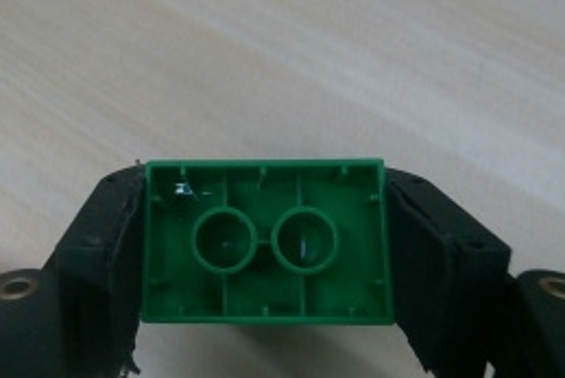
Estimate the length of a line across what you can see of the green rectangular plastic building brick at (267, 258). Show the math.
True size ≈ 2.9 cm
Endpoints: (267, 162), (267, 322)
Apparent size = 322 − 162 = 160 px
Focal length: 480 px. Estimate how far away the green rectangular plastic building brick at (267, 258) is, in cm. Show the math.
Depth = focal length × true size / apparent size = 480 × 2.9 / 160 = 8.7 cm
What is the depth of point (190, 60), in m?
0.16
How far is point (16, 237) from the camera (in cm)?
14.3
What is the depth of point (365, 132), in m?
0.14
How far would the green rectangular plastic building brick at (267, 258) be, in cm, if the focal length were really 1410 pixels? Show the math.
Depth = focal length × true size / apparent size = 1410 × 2.9 / 160 = 25.6 cm
